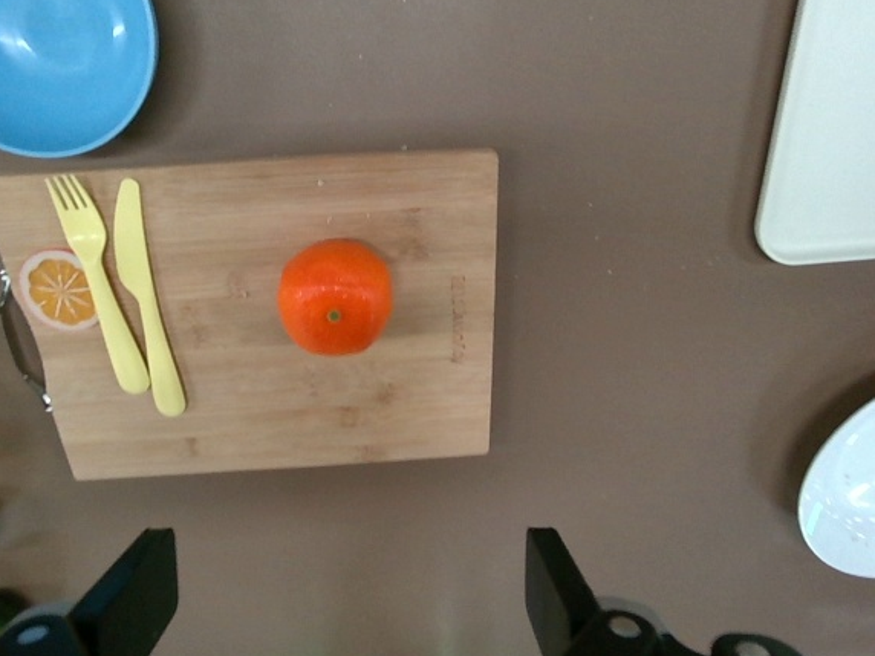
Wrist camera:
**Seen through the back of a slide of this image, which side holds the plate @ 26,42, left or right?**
Right

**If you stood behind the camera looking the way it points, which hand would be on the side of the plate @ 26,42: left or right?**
Left

